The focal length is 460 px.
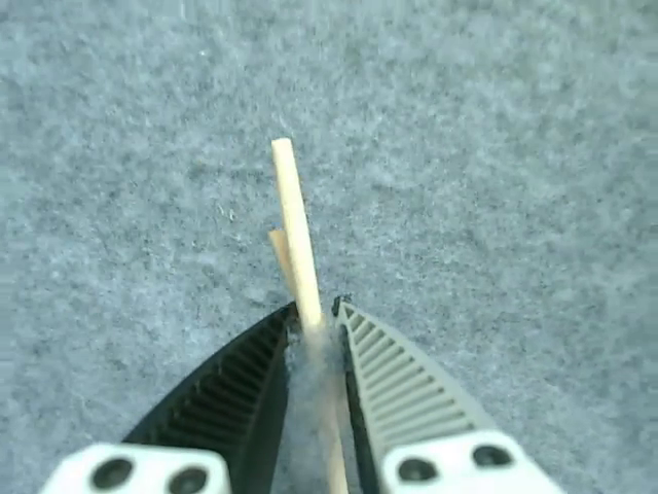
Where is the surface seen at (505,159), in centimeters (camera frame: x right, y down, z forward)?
(5.1, -2.5, 13.4)

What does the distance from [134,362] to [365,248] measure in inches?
3.31

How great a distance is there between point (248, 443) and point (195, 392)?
0.02m

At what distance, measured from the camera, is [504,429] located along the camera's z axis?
14.9 centimetres

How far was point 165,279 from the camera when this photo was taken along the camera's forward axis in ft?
0.48

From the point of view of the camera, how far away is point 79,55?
135 mm

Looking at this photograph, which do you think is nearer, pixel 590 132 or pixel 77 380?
pixel 590 132

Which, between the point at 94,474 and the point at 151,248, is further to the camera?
the point at 151,248

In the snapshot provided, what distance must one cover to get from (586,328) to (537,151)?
0.06 metres

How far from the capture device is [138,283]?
0.483 feet

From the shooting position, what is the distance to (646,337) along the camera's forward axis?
0.14m

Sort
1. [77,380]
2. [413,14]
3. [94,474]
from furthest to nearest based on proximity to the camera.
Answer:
[77,380] > [413,14] > [94,474]

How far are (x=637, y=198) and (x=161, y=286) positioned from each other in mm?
145

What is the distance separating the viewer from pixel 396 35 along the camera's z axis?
5.08 inches

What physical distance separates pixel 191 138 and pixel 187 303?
2.01 inches

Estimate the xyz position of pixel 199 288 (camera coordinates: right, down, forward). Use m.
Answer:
(-0.041, 0.013, 0.146)

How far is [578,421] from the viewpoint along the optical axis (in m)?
0.15

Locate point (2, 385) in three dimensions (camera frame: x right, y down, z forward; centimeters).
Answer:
(-11.1, 4.7, 15.7)

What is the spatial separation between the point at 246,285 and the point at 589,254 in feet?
0.34

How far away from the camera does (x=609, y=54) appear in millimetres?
127

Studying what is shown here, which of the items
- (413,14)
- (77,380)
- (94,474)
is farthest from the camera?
(77,380)

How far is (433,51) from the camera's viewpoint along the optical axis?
129 millimetres
